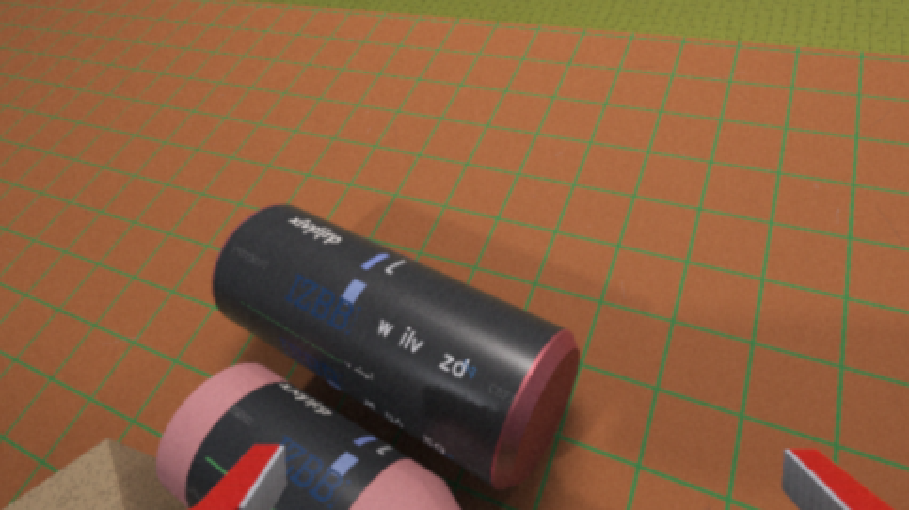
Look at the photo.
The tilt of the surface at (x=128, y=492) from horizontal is 89 degrees.
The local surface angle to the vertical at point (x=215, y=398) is 73 degrees.
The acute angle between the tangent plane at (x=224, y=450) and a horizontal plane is 7 degrees.
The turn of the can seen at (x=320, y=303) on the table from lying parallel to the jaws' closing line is 31 degrees.
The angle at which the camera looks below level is 55 degrees.
